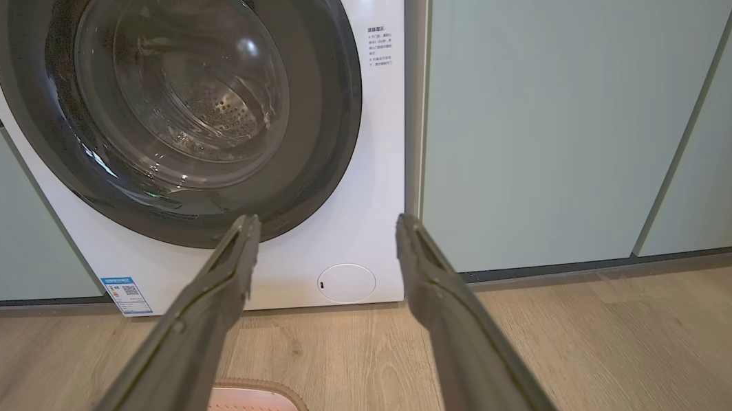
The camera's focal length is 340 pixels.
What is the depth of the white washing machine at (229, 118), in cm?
50.4
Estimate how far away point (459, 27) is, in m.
0.443
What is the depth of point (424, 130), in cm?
50.9
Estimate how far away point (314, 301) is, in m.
0.675
